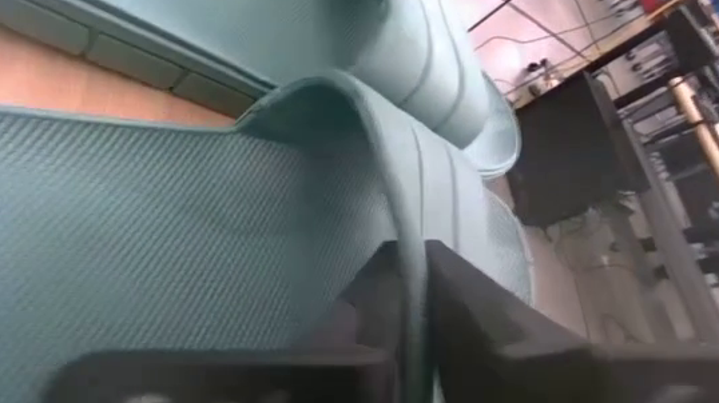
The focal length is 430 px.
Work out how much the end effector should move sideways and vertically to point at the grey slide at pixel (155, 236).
Left by 6.8 centimeters, then up by 0.2 centimeters.

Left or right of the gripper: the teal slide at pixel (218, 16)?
Left.

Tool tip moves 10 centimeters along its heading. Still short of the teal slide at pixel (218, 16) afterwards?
No.

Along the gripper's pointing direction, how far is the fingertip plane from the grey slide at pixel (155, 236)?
0.6 centimeters.

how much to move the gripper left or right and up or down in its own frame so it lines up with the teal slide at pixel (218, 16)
Left by 6.2 centimeters, then up by 5.6 centimeters.

